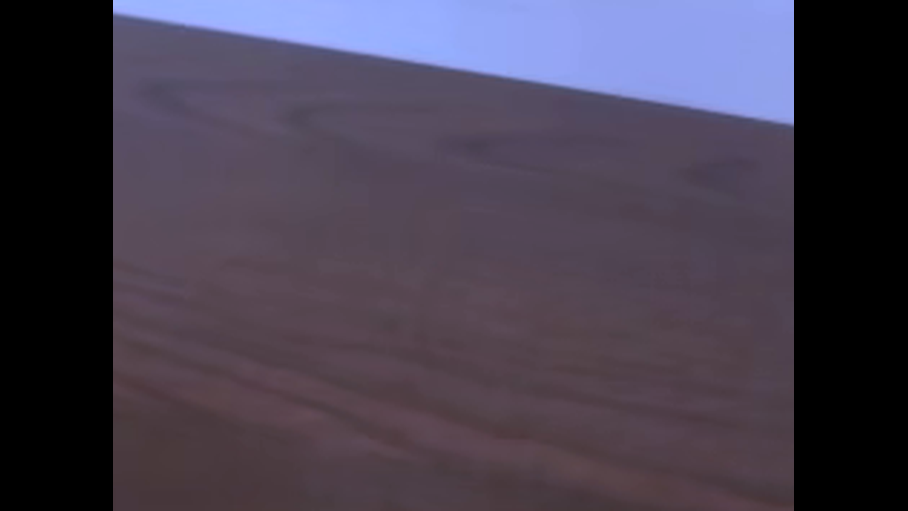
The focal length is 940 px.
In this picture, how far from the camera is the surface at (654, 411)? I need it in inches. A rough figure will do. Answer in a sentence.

The distance from the camera to the surface at (654, 411) comes out to 14 inches.

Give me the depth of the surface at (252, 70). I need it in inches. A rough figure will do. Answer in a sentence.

The range from the camera to the surface at (252, 70) is 23 inches.

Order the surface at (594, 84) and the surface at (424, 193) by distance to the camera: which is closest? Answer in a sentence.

Between the surface at (594, 84) and the surface at (424, 193), the one closer to the camera is the surface at (424, 193).

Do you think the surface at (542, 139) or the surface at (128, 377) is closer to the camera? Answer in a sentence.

In the comparison between the surface at (542, 139) and the surface at (128, 377), the closer to the camera is the surface at (128, 377).

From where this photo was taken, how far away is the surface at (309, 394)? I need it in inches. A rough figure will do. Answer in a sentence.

The photo places the surface at (309, 394) at a depth of 14 inches.

